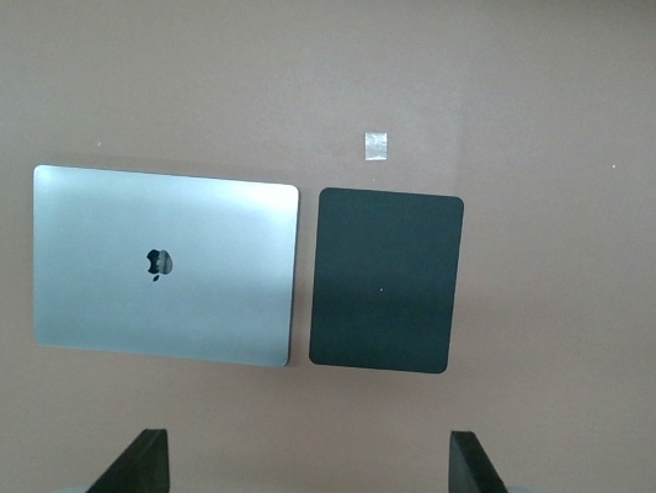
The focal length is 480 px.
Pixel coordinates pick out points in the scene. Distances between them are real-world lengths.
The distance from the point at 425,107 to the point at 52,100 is seventeen inches.
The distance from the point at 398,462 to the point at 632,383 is twelve inches.
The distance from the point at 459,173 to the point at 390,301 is six inches.
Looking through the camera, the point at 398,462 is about twenty-two inches away.
